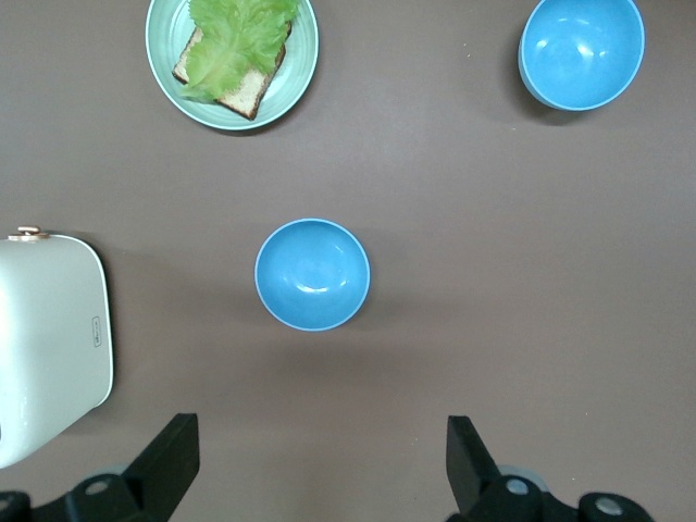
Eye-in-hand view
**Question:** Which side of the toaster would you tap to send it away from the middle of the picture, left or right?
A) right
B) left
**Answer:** A

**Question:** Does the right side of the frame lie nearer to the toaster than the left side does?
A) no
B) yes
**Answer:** A

